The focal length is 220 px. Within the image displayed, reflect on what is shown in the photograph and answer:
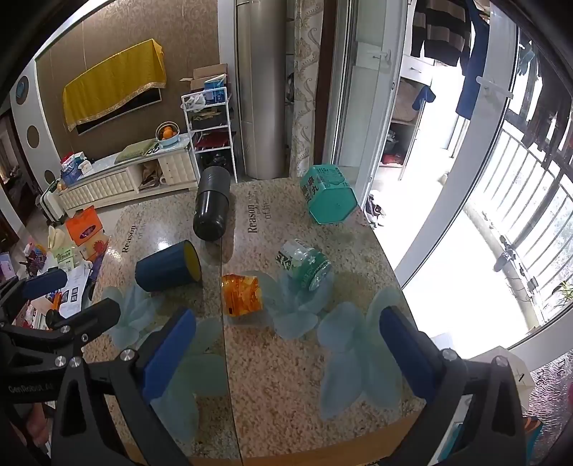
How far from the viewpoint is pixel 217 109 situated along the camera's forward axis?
1.315 meters

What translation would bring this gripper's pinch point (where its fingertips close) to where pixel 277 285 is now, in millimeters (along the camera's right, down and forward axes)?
(-21, 34, 246)

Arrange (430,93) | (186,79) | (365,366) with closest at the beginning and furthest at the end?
1. (365,366)
2. (430,93)
3. (186,79)

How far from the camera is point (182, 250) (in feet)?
1.064

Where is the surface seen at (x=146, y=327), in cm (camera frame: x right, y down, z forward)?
(-25.3, 14.7, 30.9)

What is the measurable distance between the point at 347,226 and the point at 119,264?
523 millimetres

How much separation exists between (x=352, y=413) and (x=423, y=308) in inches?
46.58

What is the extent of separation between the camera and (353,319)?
1.106ft

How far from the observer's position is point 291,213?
48.8cm

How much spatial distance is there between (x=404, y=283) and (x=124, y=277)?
0.965 meters

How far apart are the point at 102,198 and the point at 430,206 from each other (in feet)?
10.273

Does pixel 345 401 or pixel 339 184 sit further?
pixel 339 184

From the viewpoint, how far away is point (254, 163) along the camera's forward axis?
1.663 meters

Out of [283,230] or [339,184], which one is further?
[283,230]

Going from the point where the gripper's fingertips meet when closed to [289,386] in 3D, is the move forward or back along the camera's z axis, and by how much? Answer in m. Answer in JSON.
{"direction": "forward", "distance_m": 0.140}

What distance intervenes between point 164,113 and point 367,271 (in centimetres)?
198.3

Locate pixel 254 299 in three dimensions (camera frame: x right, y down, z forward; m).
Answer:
(-0.049, 0.079, 0.308)

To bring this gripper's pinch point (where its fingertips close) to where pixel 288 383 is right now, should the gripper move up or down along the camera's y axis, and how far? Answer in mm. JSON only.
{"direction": "down", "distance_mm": 163}

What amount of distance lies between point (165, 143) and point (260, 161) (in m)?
0.790

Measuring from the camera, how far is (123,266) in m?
0.385

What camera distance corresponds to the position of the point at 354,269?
1.307 feet

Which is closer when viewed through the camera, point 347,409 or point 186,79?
point 347,409

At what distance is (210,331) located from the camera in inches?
12.53

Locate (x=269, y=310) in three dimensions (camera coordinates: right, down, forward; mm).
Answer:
(-32, 108, 345)

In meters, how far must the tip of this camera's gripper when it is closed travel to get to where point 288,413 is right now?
0.231

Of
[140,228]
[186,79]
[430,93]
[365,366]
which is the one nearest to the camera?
[365,366]

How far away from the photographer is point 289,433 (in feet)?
0.729
